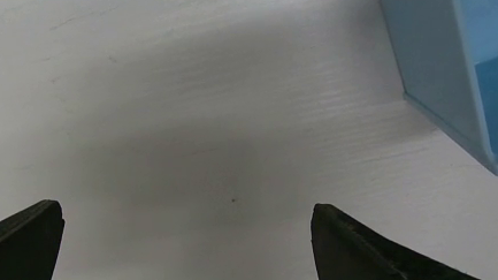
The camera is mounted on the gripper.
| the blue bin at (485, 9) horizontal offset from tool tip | right: 0.121 m |
